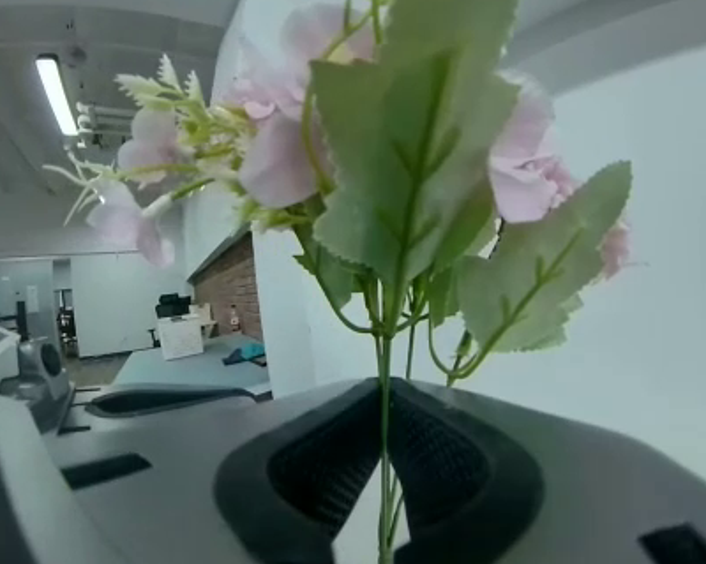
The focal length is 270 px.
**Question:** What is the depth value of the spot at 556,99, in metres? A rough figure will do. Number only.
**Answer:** 0.29

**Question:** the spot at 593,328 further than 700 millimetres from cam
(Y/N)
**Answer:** N

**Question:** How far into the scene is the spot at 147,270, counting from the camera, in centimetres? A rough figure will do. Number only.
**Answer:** 431

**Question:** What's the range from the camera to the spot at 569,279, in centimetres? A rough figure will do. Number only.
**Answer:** 8

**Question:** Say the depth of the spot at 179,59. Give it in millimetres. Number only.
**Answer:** 1597

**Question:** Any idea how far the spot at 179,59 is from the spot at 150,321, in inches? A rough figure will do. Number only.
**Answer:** 167

